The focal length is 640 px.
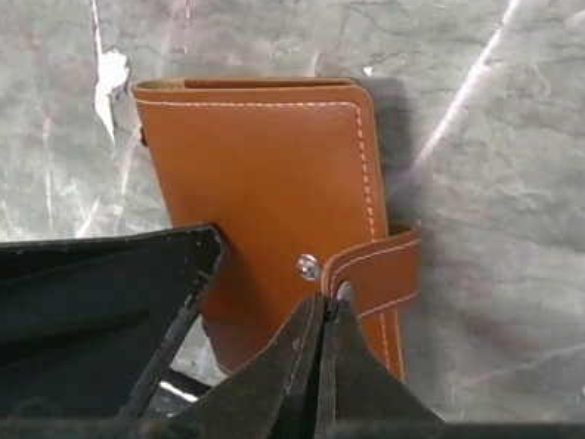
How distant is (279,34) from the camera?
0.172 meters

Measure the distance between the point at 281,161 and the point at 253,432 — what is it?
0.107 metres

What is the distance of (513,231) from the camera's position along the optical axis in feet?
0.534

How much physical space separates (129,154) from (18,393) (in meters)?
0.095

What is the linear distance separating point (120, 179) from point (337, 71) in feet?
0.331

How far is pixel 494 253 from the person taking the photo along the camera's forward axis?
16.9 cm

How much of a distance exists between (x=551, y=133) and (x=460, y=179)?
0.027 metres

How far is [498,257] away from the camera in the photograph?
169 mm

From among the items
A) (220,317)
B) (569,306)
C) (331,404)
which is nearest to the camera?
(331,404)

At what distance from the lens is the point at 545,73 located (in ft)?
0.460

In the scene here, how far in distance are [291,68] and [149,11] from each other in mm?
48

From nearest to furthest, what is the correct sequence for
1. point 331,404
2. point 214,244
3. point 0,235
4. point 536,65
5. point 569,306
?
1. point 331,404
2. point 536,65
3. point 569,306
4. point 214,244
5. point 0,235

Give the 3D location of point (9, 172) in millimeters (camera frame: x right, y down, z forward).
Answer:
(-112, -19, 266)

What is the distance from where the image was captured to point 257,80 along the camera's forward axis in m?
0.178

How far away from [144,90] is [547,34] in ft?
0.355

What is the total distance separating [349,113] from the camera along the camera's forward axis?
154mm

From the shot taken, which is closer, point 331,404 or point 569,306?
point 331,404

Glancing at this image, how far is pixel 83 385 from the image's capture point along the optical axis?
0.527 feet

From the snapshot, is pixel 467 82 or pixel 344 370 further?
pixel 467 82

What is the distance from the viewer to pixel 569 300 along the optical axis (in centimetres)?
16.3

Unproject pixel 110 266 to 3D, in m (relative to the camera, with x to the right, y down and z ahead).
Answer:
(-0.048, 0.013, 0.176)

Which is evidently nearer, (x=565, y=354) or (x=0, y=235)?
(x=565, y=354)

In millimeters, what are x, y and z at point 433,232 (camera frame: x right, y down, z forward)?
(39, 4, 176)
